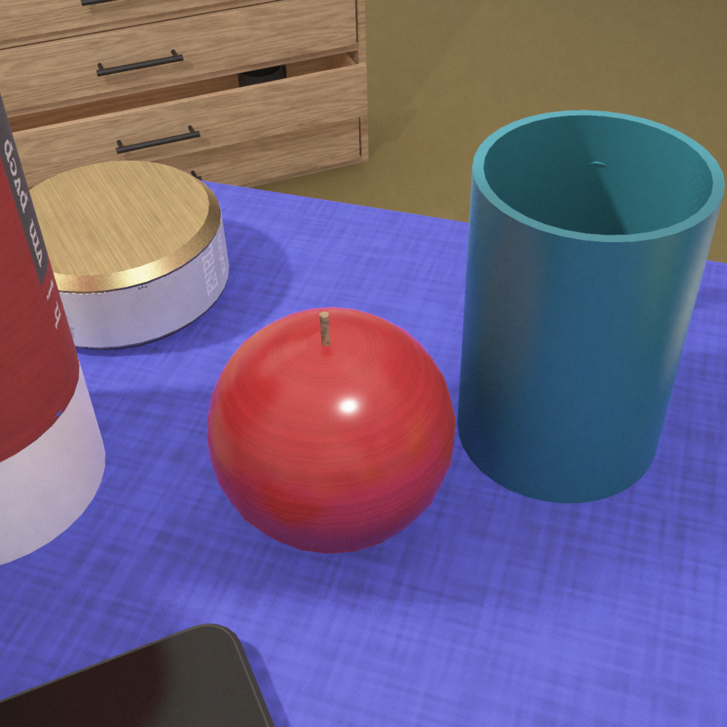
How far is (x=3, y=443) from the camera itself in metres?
0.271

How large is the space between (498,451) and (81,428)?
128 millimetres

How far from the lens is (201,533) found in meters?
0.304

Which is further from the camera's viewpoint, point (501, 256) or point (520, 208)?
point (520, 208)

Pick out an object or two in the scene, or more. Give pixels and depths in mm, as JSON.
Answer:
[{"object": "can", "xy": [131, 250], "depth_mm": 355}]

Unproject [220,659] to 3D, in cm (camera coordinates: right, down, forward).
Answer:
(-3.8, 7.9, 26.2)

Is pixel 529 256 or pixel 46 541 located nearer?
pixel 529 256

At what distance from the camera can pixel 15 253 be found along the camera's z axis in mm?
251

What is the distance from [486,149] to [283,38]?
1.619 m

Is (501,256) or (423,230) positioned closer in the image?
(501,256)

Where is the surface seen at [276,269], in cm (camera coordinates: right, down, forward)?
(-3.6, -3.9, 40.3)

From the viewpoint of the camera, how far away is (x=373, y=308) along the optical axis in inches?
15.06

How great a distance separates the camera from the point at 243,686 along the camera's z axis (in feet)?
0.841

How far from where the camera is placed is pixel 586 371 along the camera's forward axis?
0.889ft

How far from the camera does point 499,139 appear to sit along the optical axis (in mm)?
280

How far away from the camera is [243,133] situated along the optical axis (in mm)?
1829

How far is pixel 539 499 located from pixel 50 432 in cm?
15.0

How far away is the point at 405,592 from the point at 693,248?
0.410 ft
